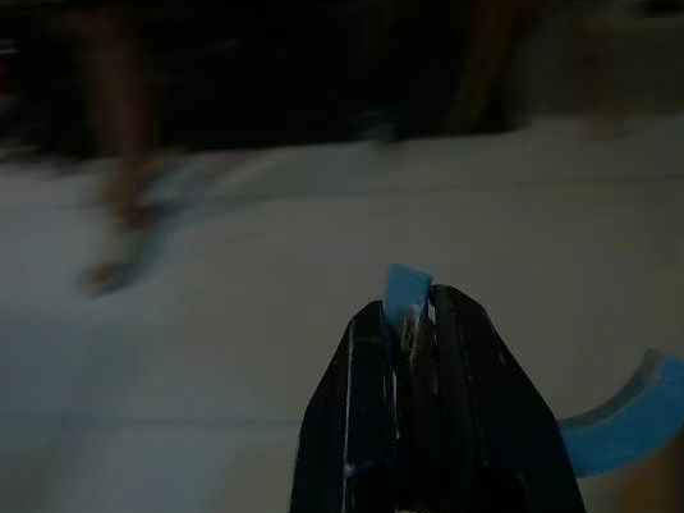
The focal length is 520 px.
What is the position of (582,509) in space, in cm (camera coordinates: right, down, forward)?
(2.9, 3.0, 6.2)

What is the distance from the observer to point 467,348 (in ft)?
0.254

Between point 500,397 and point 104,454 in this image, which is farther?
point 104,454

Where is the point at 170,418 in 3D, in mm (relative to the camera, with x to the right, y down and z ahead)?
(-301, 285, 937)

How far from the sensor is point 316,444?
70mm

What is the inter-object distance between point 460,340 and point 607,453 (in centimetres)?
2.8

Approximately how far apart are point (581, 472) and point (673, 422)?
0.019 meters

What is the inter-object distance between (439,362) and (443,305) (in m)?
0.012

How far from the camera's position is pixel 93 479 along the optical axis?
0.900 metres

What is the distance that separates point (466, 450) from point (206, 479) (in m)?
0.895

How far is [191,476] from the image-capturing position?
34.29 inches

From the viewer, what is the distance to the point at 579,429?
8.1cm

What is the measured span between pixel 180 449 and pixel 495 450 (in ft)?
3.064

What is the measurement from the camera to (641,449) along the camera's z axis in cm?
8.0

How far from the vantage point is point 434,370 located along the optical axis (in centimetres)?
8.5

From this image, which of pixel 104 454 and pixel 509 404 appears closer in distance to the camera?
pixel 509 404

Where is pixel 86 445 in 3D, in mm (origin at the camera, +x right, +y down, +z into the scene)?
(-447, 331, 940)

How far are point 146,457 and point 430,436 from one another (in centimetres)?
94.8

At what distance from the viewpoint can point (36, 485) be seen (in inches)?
35.97

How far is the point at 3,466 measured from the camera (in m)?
0.948
